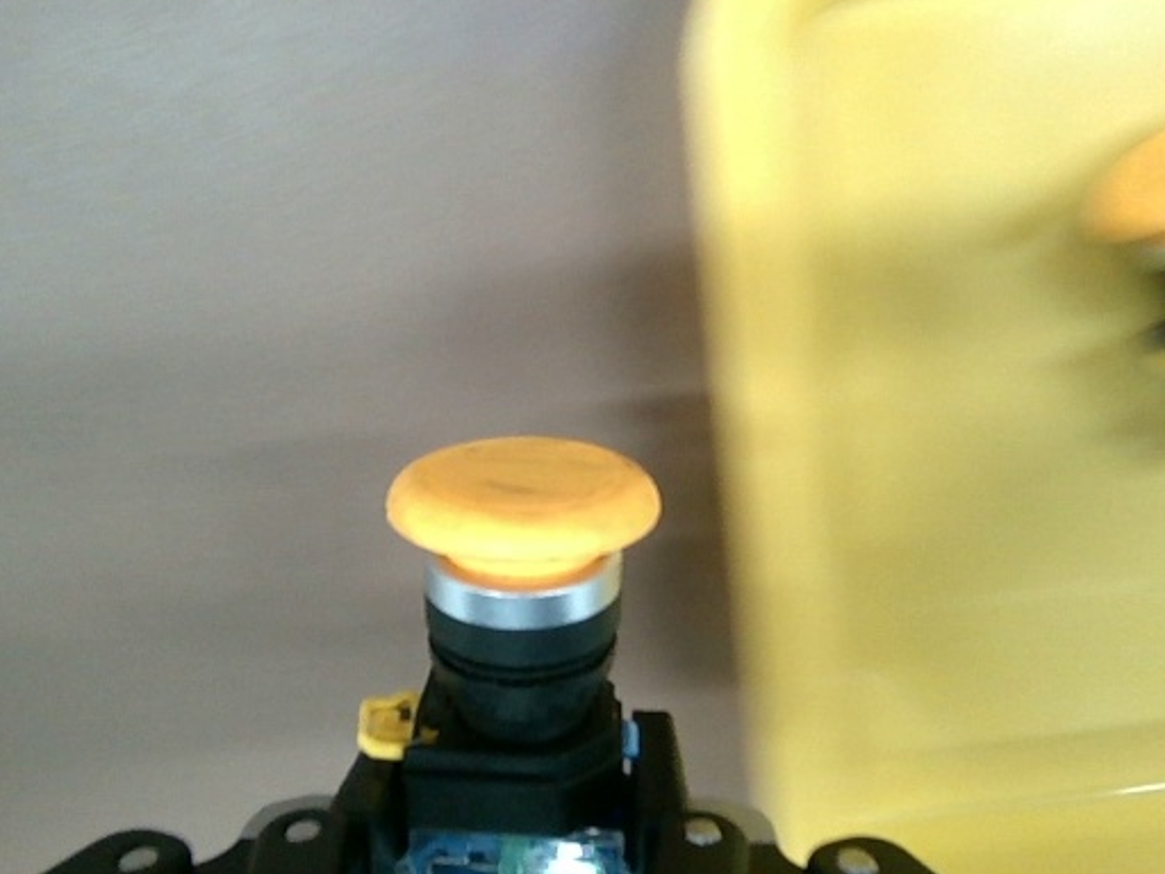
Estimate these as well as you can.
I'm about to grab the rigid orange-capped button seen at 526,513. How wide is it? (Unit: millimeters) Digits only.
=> 38
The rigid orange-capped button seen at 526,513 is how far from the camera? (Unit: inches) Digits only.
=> 4.6
